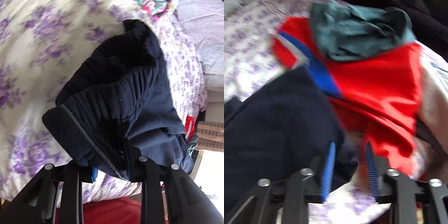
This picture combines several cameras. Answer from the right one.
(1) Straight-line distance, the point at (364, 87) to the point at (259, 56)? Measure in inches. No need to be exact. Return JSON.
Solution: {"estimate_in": 15}
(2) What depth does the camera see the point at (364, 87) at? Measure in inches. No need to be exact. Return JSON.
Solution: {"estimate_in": 9}
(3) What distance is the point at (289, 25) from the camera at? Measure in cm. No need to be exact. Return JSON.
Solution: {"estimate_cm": 37}
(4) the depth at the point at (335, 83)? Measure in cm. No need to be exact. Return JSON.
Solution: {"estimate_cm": 25}
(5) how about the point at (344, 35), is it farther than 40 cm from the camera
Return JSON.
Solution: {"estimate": false}
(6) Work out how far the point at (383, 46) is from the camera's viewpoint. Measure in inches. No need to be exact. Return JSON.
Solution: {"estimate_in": 9}
